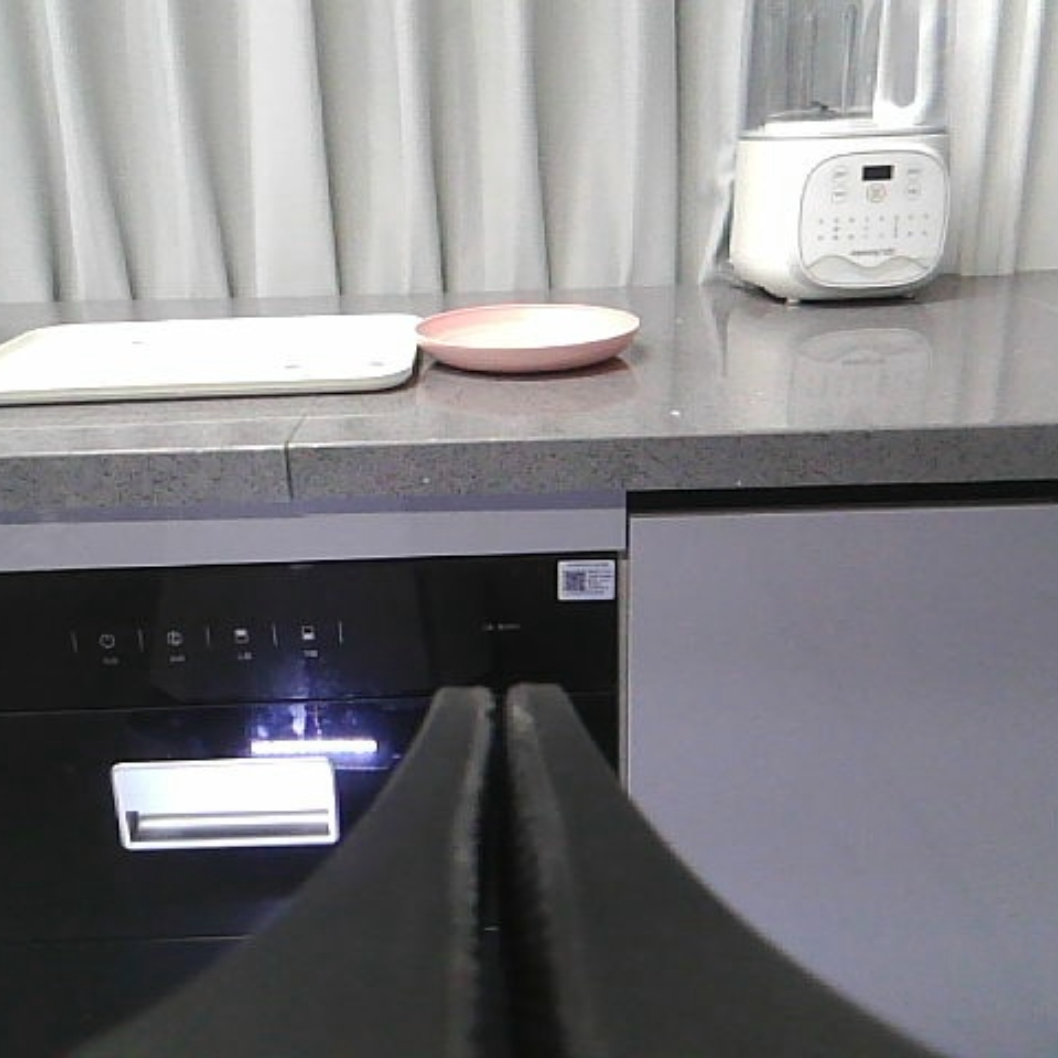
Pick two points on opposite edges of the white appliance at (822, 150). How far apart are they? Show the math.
True size ≈ 21.0 cm
Edge pixels: (737, 150), (946, 150)
Apparent size = 946 − 737 = 209 px
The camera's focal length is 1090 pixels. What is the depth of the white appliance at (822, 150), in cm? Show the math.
Depth = focal length × true size / apparent size = 1090 × 21.0 / 209 = 109.5 cm
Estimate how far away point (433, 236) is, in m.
1.32
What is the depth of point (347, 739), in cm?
82.2
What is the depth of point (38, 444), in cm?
76.7
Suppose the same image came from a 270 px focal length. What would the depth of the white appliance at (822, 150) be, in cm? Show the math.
Depth = focal length × true size / apparent size = 270 × 21.0 / 209 = 27.1 cm
